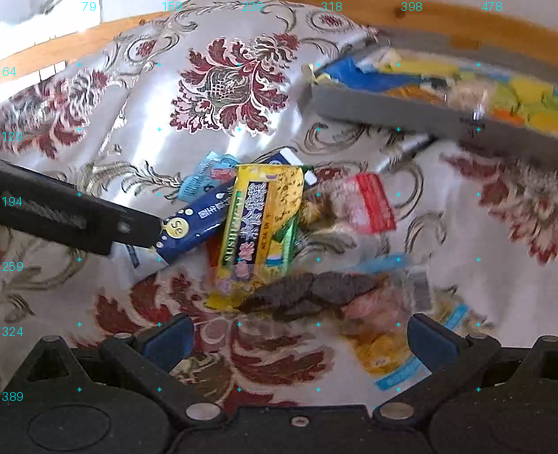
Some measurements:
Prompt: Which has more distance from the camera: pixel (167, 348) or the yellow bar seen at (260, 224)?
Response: The yellow bar seen at (260, 224), it's more distant.

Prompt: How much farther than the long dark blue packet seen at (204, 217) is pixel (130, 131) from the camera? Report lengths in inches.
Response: Pixel (130, 131) sits 2.1 inches further back.

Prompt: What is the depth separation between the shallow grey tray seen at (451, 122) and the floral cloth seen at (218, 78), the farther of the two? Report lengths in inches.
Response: Depth difference is 4.7 inches.

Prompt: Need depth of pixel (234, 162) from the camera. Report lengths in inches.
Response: The camera is 12.2 inches from pixel (234, 162).

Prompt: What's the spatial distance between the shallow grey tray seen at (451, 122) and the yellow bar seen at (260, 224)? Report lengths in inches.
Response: roughly 7.5 inches

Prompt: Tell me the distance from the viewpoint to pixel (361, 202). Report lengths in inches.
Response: I'd estimate 9.2 inches.

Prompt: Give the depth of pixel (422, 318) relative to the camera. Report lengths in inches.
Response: It's 4.4 inches away.

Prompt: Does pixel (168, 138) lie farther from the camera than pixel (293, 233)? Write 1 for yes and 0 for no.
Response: 1

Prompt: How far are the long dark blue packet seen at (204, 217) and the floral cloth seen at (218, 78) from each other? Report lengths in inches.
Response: Somewhere around 8.6 inches.

